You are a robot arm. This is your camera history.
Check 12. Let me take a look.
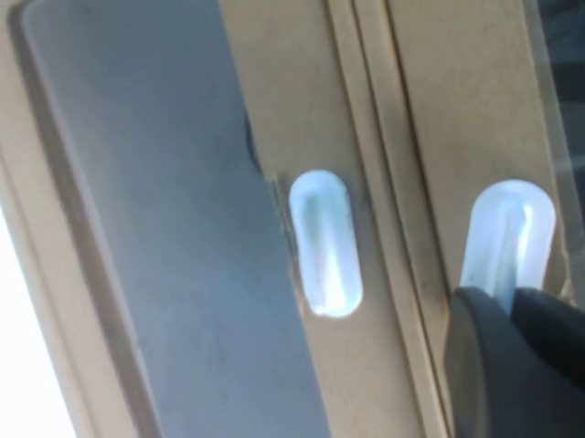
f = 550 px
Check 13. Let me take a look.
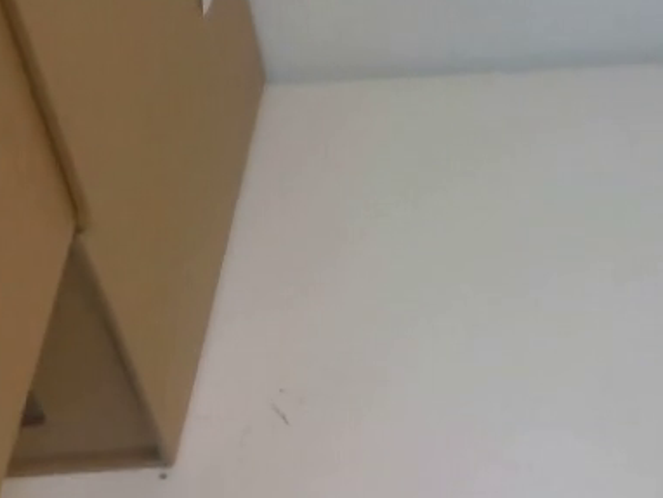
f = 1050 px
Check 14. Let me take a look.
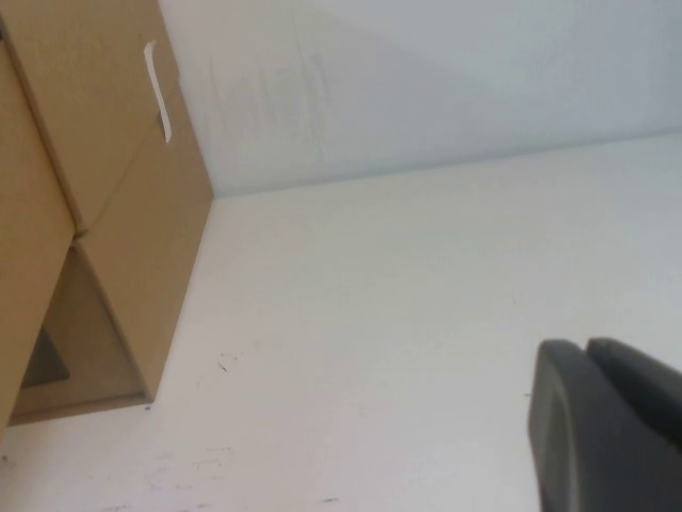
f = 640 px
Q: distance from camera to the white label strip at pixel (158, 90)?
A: 61.2 cm
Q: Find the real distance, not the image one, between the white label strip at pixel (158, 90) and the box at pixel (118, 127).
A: 12.6 cm
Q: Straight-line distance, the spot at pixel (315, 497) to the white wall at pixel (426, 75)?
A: 47.9 cm
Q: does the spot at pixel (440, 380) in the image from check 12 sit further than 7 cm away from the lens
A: Yes
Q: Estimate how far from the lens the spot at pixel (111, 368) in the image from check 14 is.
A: 47.4 cm
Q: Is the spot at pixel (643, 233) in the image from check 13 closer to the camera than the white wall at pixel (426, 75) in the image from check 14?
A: Yes
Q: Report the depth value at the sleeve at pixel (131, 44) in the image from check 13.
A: 48.1 cm
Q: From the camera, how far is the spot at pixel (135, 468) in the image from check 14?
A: 43.7 cm
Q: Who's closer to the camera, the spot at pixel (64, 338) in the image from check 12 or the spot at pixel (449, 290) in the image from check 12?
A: The spot at pixel (449, 290) in the image from check 12
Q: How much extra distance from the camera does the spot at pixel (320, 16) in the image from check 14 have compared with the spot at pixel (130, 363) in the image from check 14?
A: 19.8 cm
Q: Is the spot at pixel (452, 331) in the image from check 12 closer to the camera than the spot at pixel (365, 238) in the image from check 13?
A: Yes
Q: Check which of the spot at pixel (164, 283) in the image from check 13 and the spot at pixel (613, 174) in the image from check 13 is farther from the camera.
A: The spot at pixel (613, 174) in the image from check 13
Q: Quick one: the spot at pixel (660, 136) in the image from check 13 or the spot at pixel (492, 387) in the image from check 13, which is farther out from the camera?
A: The spot at pixel (660, 136) in the image from check 13
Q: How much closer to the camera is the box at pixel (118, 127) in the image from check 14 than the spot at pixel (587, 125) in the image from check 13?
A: 17.4 cm
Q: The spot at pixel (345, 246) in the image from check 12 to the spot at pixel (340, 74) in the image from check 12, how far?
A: 4.6 cm
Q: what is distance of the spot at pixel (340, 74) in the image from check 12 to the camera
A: 14.5 cm
